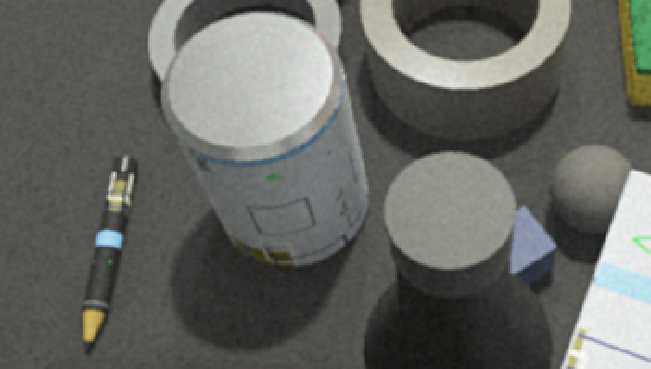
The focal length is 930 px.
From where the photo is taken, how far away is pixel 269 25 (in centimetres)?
40.1

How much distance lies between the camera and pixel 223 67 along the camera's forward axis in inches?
15.48

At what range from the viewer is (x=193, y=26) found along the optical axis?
1.770 feet

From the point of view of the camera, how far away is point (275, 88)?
15.15 inches

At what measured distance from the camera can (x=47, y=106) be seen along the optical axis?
0.535 meters
